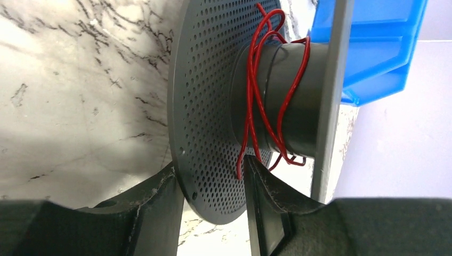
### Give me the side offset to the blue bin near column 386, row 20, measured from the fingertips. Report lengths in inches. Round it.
7 in to the right

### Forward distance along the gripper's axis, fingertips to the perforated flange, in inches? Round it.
About 2 in

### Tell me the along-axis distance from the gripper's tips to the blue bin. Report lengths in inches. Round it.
About 7 in

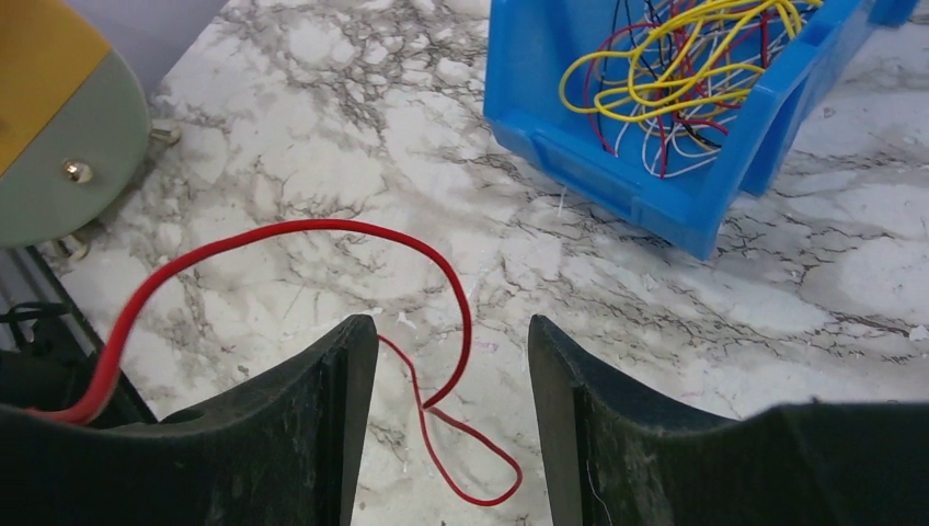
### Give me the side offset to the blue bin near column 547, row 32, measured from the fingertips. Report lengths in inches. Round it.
2 in to the right

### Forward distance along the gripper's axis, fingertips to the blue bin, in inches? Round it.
About 8 in

